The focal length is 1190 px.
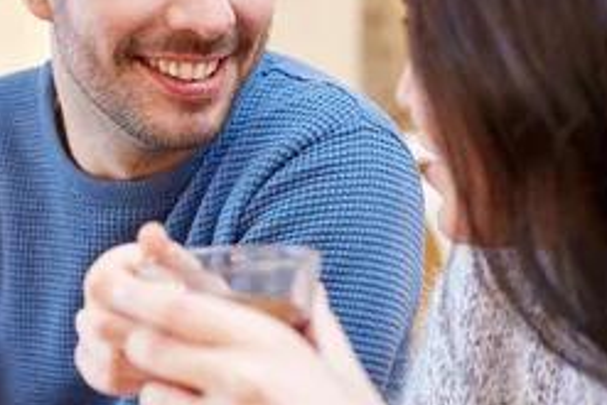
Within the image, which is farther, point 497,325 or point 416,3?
point 497,325

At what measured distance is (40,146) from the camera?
134 centimetres

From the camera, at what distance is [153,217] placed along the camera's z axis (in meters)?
1.28

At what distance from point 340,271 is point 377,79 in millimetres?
5326

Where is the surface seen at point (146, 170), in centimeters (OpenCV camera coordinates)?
(-17, -3, 130)

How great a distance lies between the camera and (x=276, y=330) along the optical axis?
677 mm

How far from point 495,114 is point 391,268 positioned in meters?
0.42

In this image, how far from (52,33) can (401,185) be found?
44 cm

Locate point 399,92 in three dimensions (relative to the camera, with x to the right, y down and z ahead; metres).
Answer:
(0.07, -0.08, 0.89)

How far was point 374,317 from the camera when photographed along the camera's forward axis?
116 cm

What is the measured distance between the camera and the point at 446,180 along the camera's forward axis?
2.85 ft

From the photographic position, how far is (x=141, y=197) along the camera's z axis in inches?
49.9

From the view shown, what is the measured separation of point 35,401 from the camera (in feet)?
4.28

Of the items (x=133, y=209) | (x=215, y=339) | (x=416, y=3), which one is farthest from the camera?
(x=133, y=209)

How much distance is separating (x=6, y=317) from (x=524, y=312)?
26.2 inches

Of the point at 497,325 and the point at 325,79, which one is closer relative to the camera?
the point at 497,325

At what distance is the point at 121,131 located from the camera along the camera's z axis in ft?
4.17

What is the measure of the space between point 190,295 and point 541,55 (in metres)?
0.27

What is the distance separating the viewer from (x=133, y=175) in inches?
51.3

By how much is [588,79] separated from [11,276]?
756mm

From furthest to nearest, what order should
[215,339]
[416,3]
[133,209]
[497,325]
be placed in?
[133,209] → [497,325] → [416,3] → [215,339]

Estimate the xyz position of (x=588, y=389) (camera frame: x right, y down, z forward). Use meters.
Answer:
(0.21, 0.14, 0.92)

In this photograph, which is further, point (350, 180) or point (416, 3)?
point (350, 180)
